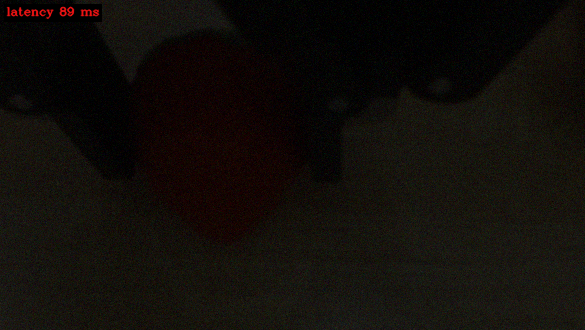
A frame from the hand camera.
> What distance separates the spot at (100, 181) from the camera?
18.1 centimetres.
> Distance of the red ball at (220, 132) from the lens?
14.3 centimetres.
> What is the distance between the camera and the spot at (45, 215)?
17.6 centimetres.
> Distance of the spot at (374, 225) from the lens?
17.8 centimetres.
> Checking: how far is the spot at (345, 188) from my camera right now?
18.3 centimetres.
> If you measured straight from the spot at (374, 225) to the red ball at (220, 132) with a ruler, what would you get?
5.7 centimetres.
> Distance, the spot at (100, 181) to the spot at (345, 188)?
6.6 centimetres.
